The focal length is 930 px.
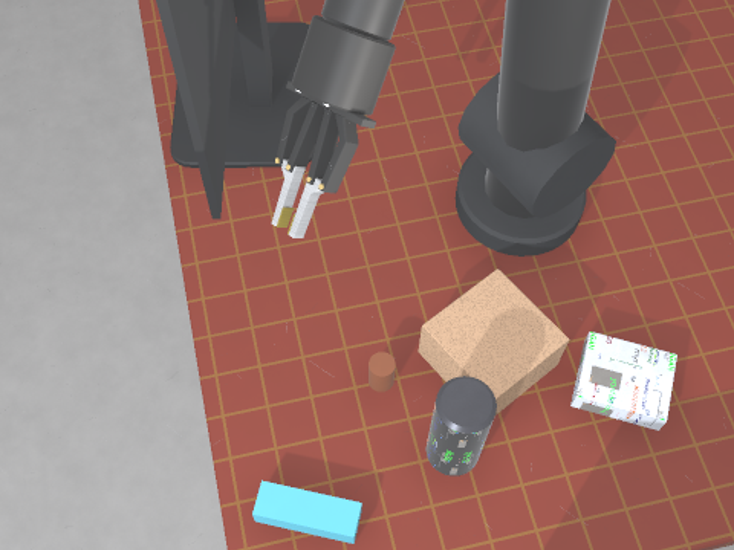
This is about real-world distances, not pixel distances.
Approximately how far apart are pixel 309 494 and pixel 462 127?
1.309ft

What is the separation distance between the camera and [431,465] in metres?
0.904

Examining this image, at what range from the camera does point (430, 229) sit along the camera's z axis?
1.041 metres

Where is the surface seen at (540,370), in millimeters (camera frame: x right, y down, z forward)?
(173, 95, 921)

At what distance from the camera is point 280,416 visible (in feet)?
3.058

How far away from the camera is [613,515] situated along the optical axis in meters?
0.886

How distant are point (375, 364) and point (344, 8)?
36.2 cm

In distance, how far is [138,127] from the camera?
7.156 feet

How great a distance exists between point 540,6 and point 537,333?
32.6cm

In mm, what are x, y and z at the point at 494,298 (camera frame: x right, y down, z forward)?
(128, 24, 926)

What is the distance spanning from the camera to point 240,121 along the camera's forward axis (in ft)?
3.606

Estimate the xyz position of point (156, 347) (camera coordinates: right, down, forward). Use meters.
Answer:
(-0.434, 0.150, 1.908)

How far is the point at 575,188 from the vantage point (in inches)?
37.68

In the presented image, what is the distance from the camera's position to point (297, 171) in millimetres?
765

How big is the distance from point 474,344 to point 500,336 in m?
0.027

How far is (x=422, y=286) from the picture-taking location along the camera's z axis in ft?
3.299
